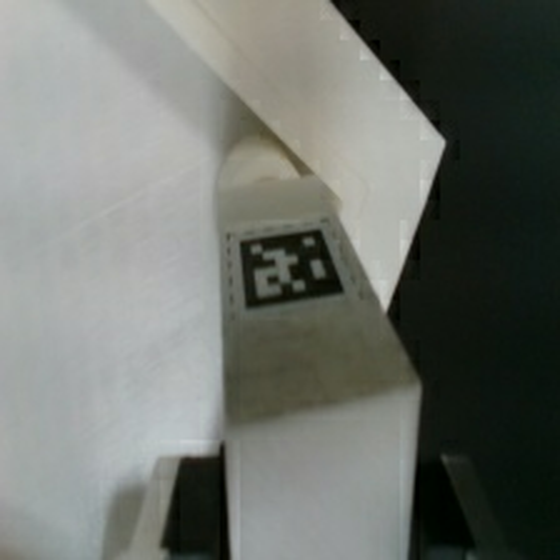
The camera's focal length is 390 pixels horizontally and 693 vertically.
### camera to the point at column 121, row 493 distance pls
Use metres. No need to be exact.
Approx. 0.16 m.

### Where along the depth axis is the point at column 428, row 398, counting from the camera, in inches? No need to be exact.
Approx. 7 in.

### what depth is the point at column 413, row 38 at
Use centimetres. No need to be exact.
Approx. 15 cm.

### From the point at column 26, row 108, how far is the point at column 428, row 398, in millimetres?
Approx. 174 mm.

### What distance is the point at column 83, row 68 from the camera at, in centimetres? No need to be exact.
Approx. 13 cm.

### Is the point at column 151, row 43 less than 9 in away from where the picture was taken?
Yes.

